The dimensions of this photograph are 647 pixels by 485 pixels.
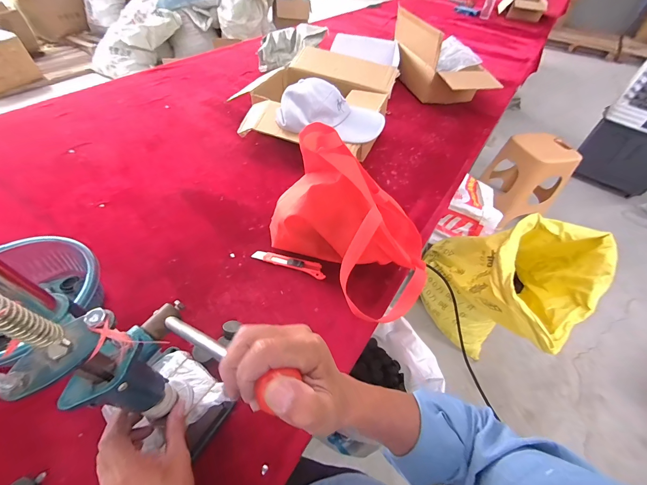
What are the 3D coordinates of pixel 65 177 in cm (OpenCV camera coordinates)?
(-66.8, -16.9, 72.0)

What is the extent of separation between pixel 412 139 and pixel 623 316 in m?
1.403

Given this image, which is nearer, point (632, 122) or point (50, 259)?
point (50, 259)

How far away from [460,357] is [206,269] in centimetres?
111.8

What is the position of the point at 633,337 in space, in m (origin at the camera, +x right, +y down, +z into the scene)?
(1.420, 0.437, 1.273)

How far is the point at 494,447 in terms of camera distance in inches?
11.86

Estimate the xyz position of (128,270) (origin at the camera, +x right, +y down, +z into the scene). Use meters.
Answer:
(-0.384, 0.055, 0.547)

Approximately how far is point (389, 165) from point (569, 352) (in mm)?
1166

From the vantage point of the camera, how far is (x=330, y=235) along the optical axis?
542 millimetres

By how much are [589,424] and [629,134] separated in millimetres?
1817

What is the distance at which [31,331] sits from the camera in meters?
0.177

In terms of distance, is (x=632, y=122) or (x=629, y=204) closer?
(x=632, y=122)

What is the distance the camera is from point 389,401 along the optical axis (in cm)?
28.5

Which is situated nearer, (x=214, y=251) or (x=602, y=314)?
(x=214, y=251)

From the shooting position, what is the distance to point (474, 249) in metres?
0.998

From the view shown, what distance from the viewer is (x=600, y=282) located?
2.552 feet

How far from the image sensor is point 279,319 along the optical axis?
0.519m

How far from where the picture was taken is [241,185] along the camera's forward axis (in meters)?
0.740

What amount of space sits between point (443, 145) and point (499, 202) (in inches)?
48.72

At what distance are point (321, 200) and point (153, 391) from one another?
1.209 ft

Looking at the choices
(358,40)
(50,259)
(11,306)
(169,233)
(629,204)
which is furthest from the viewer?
(629,204)

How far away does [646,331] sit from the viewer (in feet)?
4.208

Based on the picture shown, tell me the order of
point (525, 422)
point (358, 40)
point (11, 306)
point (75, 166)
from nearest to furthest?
point (11, 306)
point (75, 166)
point (525, 422)
point (358, 40)
